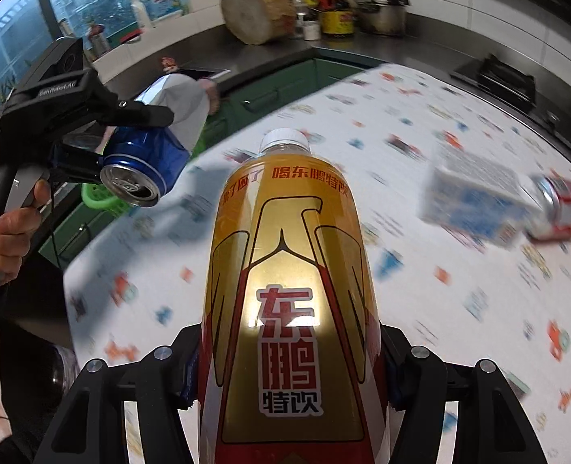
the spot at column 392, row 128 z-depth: 30 centimetres
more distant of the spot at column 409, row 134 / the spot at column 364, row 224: The spot at column 409, row 134
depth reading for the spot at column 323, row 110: 35 centimetres
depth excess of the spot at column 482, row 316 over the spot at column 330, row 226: 7 centimetres
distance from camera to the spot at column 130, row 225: 28 centimetres
